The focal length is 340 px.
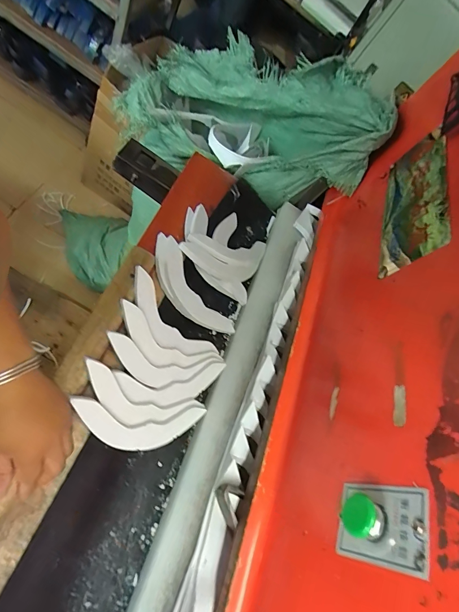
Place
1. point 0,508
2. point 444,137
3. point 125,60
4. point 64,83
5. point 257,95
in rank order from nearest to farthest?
point 0,508 < point 444,137 < point 257,95 < point 125,60 < point 64,83

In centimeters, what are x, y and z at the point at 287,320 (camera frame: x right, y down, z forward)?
(10.5, 2.7, 62.4)

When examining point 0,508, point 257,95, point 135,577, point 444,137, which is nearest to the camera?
point 0,508

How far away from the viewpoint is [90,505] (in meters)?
0.42

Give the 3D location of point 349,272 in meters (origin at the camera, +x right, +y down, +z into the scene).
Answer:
(0.261, -0.073, 0.750)

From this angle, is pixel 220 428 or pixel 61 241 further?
pixel 61 241

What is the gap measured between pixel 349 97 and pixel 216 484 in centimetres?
70.2

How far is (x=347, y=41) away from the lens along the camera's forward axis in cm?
101.1

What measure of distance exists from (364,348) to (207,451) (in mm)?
389

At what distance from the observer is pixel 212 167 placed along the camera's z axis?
0.72m

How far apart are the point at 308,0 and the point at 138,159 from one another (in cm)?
98.2

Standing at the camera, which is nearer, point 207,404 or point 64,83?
point 207,404

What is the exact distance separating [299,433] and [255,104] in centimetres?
69.7

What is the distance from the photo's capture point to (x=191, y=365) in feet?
1.75

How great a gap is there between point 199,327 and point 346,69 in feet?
1.82

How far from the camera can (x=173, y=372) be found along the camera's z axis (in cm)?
51.2

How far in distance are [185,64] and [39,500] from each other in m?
0.78

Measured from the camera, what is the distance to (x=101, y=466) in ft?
1.45

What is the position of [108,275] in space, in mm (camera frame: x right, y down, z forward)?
(-491, -122, 1390)

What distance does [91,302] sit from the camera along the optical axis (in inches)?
60.05

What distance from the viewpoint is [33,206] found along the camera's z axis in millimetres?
1556

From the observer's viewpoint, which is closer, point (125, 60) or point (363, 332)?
point (363, 332)

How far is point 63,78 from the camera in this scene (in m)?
1.50
